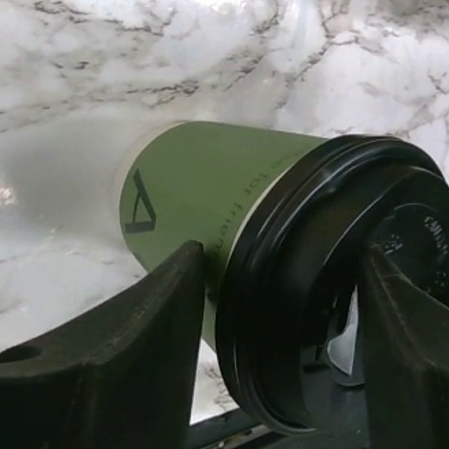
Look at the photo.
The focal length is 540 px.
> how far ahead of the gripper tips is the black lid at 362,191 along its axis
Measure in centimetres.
0.7 cm
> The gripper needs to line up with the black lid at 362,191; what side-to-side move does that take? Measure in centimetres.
2.2 cm right
